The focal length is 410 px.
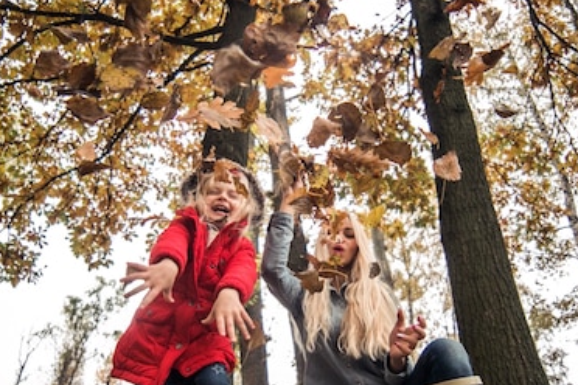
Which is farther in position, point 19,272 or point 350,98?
point 350,98

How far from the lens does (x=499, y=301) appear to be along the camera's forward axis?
3147 mm

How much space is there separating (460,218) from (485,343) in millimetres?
1049

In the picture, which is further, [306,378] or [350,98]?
[350,98]

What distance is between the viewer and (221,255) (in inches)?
82.8

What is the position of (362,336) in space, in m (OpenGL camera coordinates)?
(0.39, -0.76, -2.13)

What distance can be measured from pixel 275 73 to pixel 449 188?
274 centimetres

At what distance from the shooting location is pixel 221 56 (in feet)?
4.30

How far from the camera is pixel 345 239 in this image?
251cm

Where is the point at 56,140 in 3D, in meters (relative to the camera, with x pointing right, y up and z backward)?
(-3.71, 0.81, -6.58)

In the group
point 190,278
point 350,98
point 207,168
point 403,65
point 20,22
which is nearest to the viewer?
point 190,278

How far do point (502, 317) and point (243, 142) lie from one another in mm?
2467

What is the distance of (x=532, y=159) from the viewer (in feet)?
20.2

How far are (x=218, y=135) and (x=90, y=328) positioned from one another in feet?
64.2

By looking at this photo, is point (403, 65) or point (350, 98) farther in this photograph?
point (350, 98)

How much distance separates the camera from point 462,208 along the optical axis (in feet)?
11.8

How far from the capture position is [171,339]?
1.90 meters

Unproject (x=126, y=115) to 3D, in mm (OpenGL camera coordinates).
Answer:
(-2508, 1166, -6400)

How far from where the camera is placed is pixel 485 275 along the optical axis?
3268 mm

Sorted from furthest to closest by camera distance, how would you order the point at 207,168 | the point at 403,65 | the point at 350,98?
1. the point at 350,98
2. the point at 403,65
3. the point at 207,168

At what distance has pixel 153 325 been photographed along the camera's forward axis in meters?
1.89

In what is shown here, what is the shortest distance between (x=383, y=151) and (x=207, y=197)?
3.78 ft

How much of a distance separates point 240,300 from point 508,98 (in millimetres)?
14744
